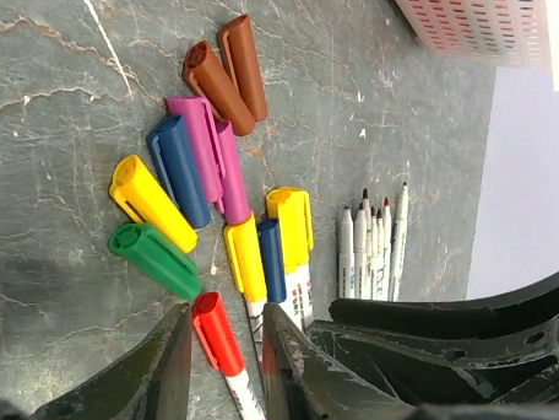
Ignore everything else; how wide is the green pen cap at x=140, y=243 (inches)?
It's about 0.5 in across.
dist the red cap at x=210, y=319 to the green pen cap at x=140, y=243 (inches)?
The distance is about 2.0 in.
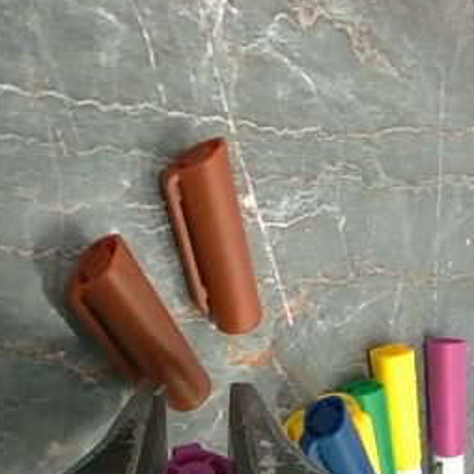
Ignore everything else; how wide is the brown cap at x=112, y=295 (inches)?
It's about 0.5 in across.
dist the blue pen cap at x=333, y=441 to the brown cap at x=112, y=295 (inches)?
The distance is about 2.7 in.
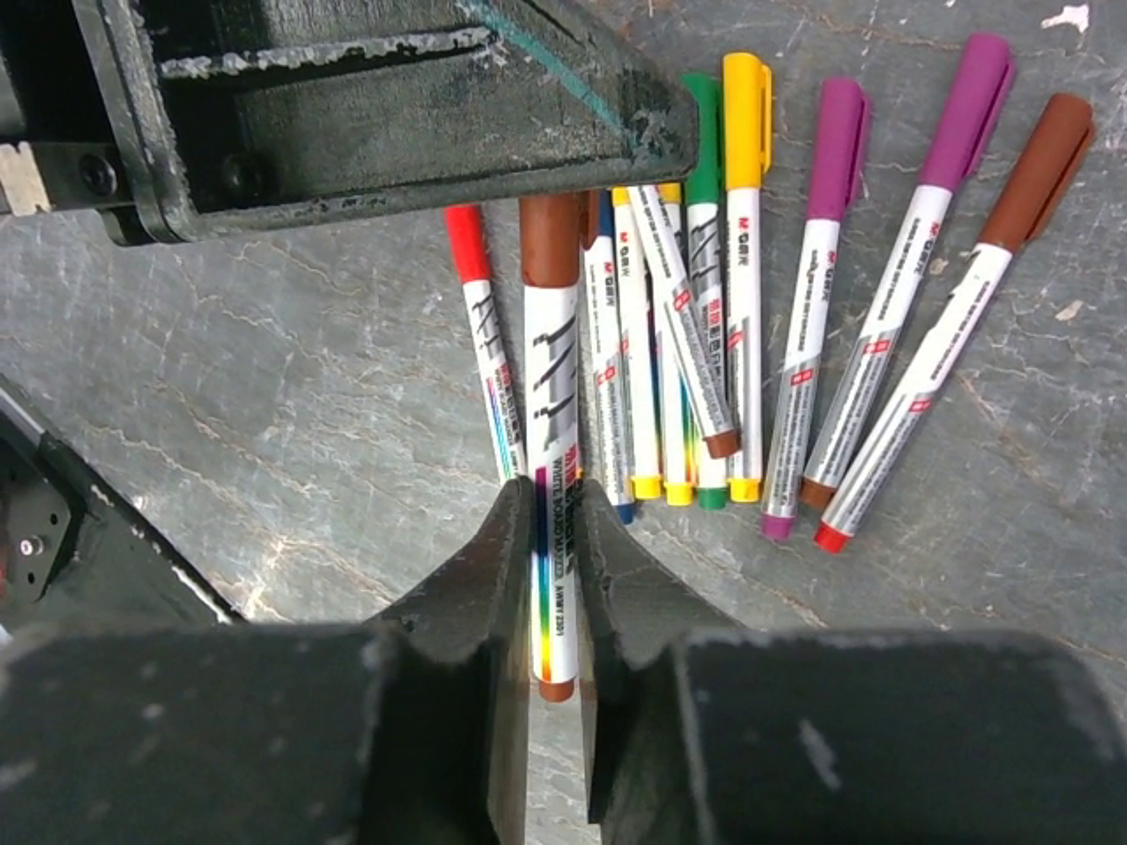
dist the brown pen at x=550, y=219 to the brown cap at x=1053, y=150 (inches)?
The distance is about 5.9 in.
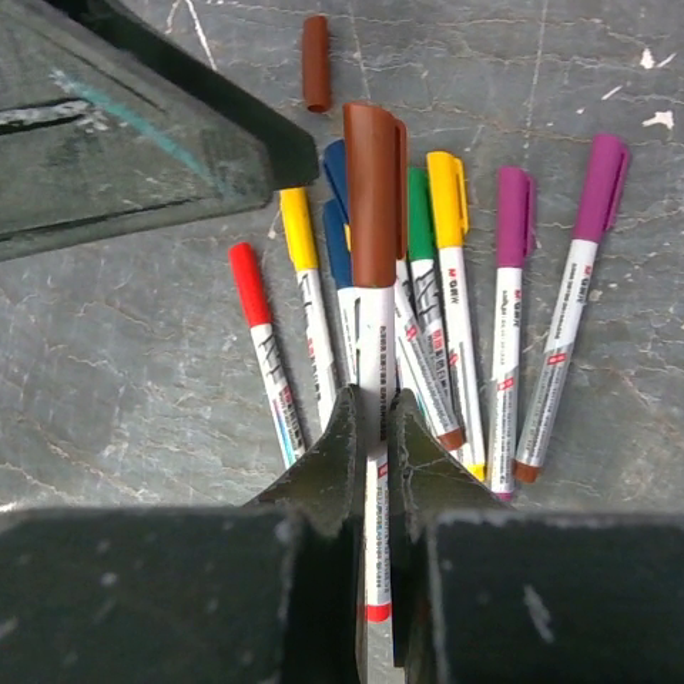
dist the blue pen cap at x=335, y=234 to the brown cap at x=376, y=136 (inches)?
The distance is about 5.2 in.
